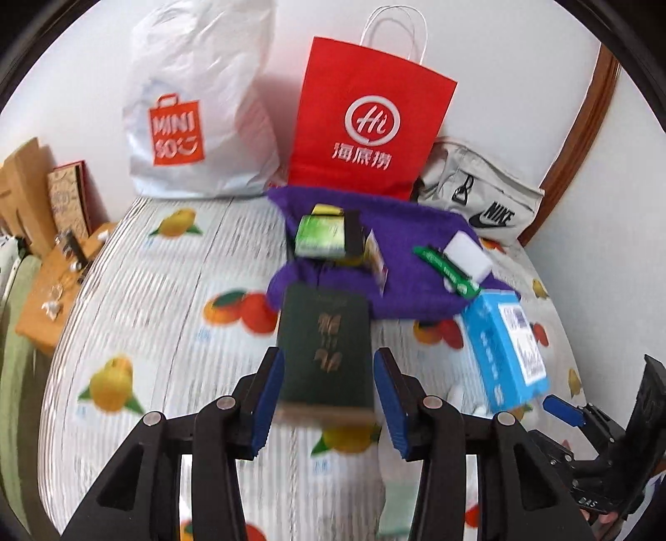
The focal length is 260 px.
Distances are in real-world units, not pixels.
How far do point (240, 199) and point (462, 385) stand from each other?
42.2cm

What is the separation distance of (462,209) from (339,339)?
1.325 ft

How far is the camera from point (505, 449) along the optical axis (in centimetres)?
5.0

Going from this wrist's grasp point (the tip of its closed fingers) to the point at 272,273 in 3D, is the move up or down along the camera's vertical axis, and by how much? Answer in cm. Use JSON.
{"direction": "up", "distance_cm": 5.4}

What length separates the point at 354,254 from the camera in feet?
0.903

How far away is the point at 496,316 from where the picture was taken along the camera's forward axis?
27.2 centimetres

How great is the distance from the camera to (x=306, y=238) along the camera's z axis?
0.890 ft

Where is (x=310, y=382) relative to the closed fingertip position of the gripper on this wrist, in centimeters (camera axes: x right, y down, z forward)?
(-1.3, 3.3, 4.7)

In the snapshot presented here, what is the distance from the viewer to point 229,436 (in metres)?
0.065

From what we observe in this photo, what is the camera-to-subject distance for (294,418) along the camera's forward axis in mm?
162

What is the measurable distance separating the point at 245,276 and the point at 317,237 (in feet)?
0.325

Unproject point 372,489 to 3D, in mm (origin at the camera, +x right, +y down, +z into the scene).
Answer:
(41, 187, 183)

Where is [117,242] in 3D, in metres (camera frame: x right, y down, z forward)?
(-0.309, -0.068, 0.273)

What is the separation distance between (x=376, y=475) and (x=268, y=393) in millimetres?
185

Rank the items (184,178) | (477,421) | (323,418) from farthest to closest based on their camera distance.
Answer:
(184,178) → (323,418) → (477,421)

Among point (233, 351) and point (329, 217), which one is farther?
point (329, 217)

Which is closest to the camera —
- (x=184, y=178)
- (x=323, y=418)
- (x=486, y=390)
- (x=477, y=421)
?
(x=477, y=421)

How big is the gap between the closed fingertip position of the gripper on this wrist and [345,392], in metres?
0.065

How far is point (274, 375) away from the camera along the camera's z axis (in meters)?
0.097

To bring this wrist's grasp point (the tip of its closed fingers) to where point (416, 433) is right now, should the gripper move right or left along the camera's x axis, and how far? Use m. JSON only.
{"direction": "right", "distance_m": 0.028}

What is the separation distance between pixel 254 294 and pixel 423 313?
20.4 cm

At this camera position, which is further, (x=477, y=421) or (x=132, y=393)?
(x=132, y=393)

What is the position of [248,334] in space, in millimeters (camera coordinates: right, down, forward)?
(-83, 47, 253)

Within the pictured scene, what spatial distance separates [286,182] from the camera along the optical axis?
1.396 ft

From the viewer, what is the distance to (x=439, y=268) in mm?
359

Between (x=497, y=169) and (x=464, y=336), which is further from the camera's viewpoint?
(x=497, y=169)

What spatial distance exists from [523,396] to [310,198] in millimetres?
401
